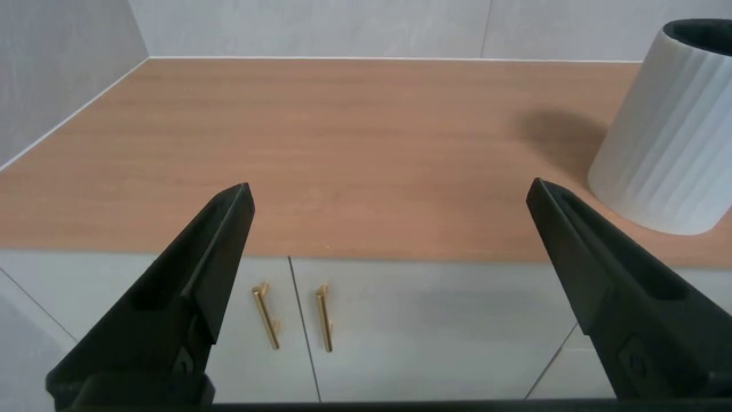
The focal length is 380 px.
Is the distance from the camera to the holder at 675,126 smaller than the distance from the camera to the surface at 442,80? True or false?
True.
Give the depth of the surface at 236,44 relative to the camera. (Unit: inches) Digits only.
34.6
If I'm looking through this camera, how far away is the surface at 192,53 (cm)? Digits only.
89.3
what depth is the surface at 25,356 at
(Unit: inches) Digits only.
23.5
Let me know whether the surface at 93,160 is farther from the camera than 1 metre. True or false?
False.
